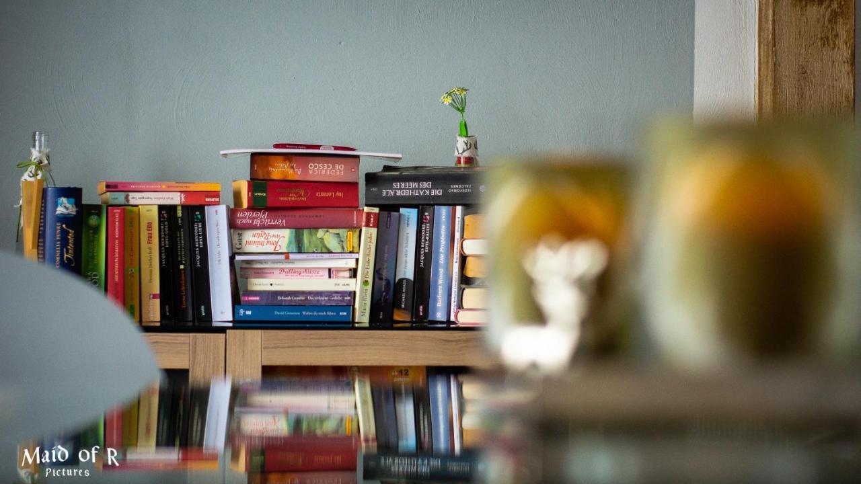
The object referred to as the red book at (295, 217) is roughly 0.7ft long.
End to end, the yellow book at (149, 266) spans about 0.6ft.
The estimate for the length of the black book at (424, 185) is 0.6ft.
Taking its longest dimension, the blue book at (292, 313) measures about 0.6ft.
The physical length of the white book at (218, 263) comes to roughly 0.6ft.
